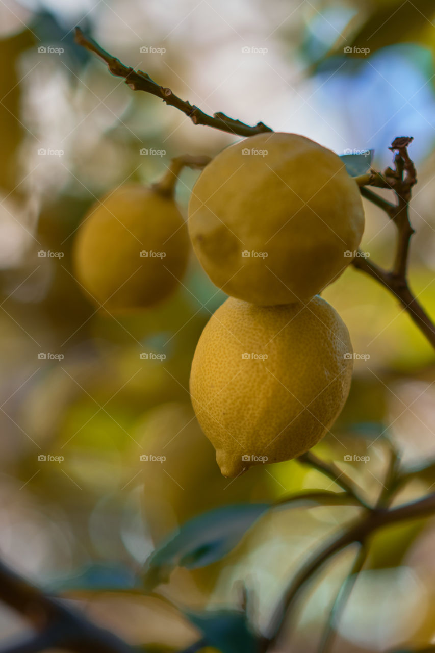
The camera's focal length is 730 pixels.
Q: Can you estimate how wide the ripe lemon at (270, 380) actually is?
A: 5.8 cm
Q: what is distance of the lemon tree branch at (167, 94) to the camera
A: 24.2 cm
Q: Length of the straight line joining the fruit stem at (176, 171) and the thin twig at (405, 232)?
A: 13.6 cm
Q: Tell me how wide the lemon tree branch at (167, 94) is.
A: 0.4 cm
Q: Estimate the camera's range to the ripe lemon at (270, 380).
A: 26.4 cm
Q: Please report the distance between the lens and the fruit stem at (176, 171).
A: 36.5 cm
